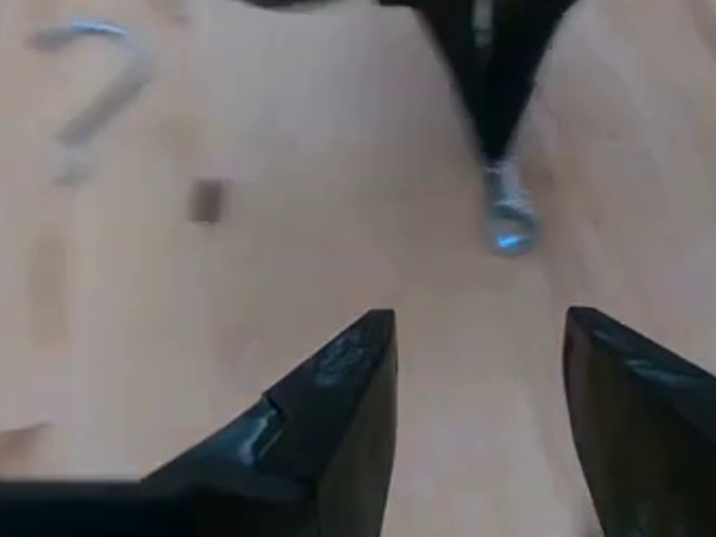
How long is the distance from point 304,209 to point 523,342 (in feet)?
0.279

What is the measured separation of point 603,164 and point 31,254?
20.0 centimetres

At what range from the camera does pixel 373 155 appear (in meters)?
0.251

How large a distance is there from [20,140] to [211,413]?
119 mm

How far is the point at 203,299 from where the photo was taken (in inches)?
8.68

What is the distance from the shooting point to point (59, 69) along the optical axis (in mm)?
260

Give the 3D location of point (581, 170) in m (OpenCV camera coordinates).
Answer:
(0.084, -0.037, 0.255)

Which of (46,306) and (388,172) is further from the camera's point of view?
(388,172)

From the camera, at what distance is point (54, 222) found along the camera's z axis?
23.0 centimetres

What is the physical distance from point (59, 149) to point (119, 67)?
41 millimetres

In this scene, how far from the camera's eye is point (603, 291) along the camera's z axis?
231 mm

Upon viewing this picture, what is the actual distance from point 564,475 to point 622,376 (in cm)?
13.2

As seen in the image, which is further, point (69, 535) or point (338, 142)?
point (338, 142)

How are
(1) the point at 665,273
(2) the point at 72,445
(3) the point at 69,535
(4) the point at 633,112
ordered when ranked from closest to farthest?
(3) the point at 69,535
(2) the point at 72,445
(1) the point at 665,273
(4) the point at 633,112

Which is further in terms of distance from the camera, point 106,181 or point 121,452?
point 106,181

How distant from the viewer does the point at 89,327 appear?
8.42 inches

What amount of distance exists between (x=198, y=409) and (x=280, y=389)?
13.3 centimetres

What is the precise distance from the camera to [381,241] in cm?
23.4

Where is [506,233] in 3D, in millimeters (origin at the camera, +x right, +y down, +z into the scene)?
(52, -13, 239)

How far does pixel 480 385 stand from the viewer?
0.213 metres

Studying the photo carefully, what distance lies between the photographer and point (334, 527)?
0.067 meters

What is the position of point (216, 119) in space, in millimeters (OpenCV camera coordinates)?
(-51, -54, 254)

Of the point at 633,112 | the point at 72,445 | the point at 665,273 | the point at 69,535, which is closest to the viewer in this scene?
the point at 69,535
